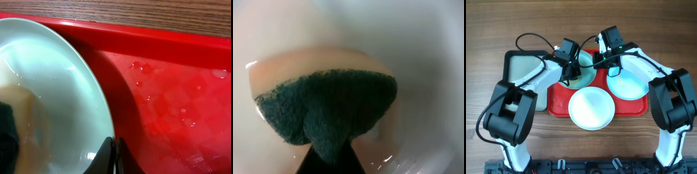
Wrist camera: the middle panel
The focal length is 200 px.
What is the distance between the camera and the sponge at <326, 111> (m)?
It's about 0.073 m away.
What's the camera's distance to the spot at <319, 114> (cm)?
Roughly 7.3 cm from the viewpoint.
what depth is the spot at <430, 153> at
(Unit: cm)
Around 12.0 cm.
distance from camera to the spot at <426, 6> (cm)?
It's roughly 9.8 cm from the lens.
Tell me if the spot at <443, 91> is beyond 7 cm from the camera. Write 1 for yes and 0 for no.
1
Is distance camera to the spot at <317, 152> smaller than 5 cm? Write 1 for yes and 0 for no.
0
